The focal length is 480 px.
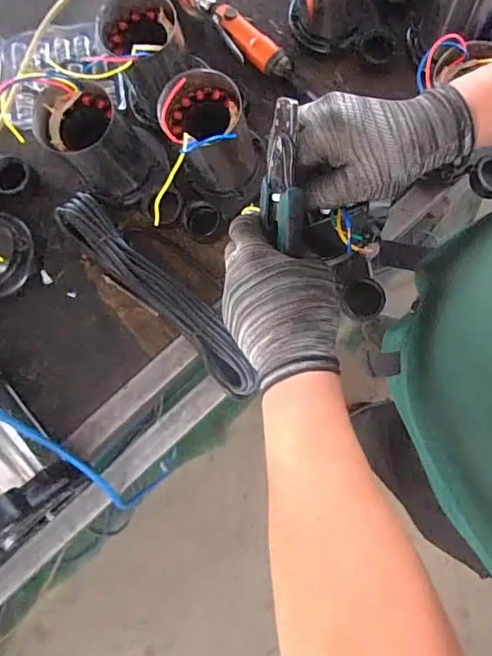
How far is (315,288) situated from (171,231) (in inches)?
14.07

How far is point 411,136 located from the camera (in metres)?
0.343

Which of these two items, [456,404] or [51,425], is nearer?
[456,404]

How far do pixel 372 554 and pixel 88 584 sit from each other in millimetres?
1372

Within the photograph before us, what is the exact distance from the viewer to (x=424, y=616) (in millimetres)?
255

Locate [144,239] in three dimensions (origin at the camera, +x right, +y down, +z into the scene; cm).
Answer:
(-13.8, -12.7, 67.7)

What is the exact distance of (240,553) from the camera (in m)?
1.407

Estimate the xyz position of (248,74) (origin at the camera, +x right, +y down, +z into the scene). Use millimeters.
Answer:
(5, -376, 681)

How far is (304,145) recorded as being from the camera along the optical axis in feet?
1.180

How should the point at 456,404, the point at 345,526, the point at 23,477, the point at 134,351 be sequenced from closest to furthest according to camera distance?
the point at 345,526 < the point at 456,404 < the point at 23,477 < the point at 134,351

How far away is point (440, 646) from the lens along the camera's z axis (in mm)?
247

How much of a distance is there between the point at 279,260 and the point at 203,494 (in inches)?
47.55

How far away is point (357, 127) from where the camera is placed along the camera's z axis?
1.114ft

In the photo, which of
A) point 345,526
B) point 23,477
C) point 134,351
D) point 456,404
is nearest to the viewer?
point 345,526

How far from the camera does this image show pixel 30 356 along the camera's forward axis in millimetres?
696

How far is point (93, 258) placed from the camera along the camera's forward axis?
69.2 centimetres

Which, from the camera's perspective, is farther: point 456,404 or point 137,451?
point 137,451

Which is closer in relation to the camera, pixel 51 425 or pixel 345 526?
pixel 345 526

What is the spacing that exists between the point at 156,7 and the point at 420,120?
390mm

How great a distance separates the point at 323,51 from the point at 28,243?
498mm

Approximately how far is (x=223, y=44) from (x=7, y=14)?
0.355 metres

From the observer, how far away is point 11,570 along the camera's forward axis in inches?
26.00

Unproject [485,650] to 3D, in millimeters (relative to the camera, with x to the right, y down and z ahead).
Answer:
(623, 820, 1287)
